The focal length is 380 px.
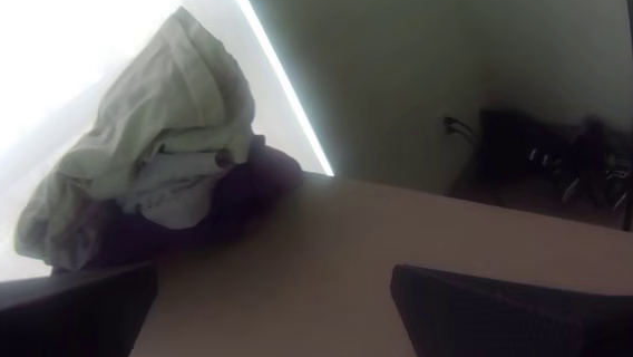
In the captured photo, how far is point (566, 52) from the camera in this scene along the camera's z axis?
115.2 cm

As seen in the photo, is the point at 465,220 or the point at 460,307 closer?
the point at 460,307

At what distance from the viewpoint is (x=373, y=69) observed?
1031 millimetres

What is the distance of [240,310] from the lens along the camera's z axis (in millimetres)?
264

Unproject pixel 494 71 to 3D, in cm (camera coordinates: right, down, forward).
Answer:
(74.3, -43.4, 142.2)

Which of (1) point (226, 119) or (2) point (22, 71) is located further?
(2) point (22, 71)

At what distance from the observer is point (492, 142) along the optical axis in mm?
1483

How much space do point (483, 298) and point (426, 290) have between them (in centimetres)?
2.3

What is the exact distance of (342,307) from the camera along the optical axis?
0.757 feet

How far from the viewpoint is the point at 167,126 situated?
283 mm

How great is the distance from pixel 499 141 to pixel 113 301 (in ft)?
5.321

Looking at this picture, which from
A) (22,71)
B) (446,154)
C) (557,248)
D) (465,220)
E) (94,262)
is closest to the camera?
(557,248)

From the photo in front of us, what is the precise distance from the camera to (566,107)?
1.293m

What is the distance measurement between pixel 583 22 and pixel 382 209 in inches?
50.78

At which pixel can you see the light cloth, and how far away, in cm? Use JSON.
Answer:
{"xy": [161, 127], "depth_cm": 28.3}

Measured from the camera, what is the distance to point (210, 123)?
0.305 m

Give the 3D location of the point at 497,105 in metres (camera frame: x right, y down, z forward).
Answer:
(0.790, -0.311, 1.509)

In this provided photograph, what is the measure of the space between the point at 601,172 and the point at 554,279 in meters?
1.375
